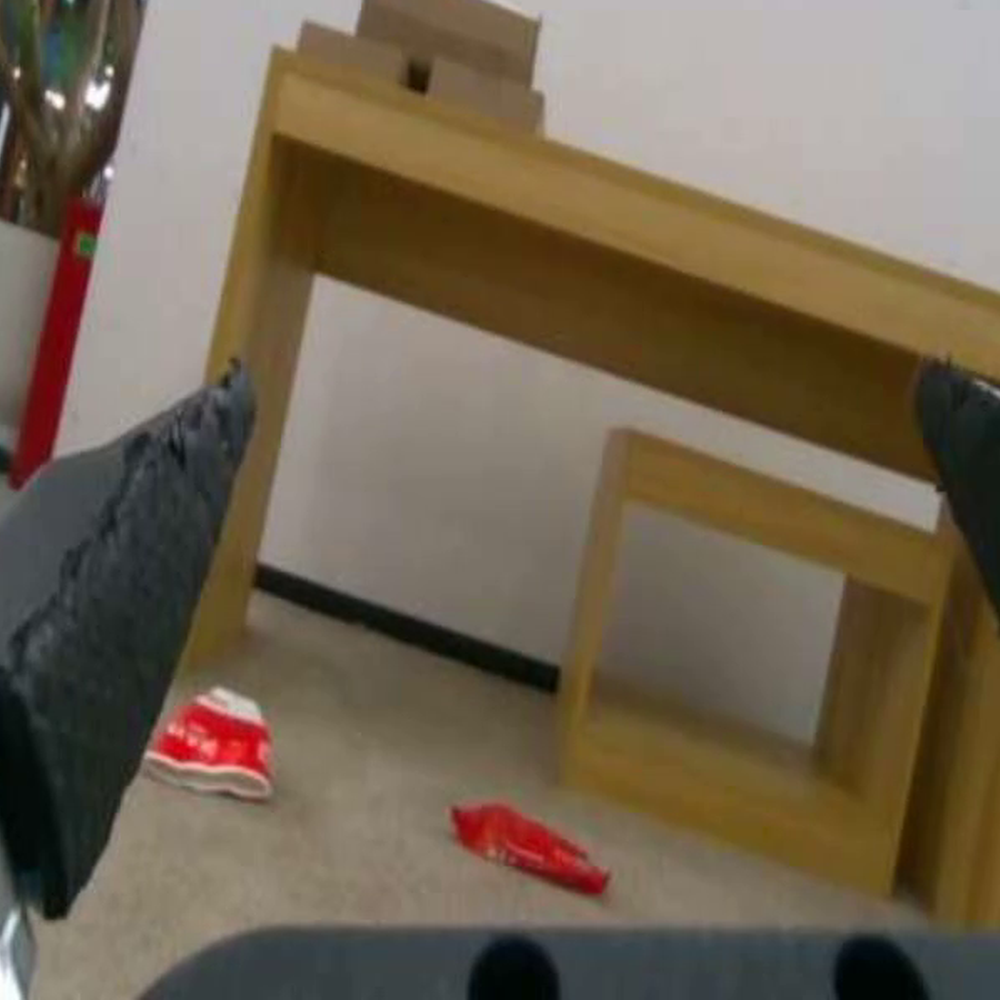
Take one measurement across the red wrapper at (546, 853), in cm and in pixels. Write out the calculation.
Physical size ≈ 21.7 cm
Edges: (452, 813), (609, 880)
Size in the image = √((609 - 452)² + (880 - 813)²) = 171 px
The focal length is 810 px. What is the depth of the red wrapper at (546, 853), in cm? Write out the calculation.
Distance from the camera = focal length × physical size / size in the image = 810 × 21.7 / 171 = 102.8 cm
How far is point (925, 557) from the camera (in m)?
1.362
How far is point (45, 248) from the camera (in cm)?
204.3
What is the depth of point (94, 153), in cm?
219.5
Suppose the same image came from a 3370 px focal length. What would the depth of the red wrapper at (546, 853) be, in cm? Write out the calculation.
Distance from the camera = focal length × physical size / size in the image = 3370 × 21.7 / 171 = 427.7 cm
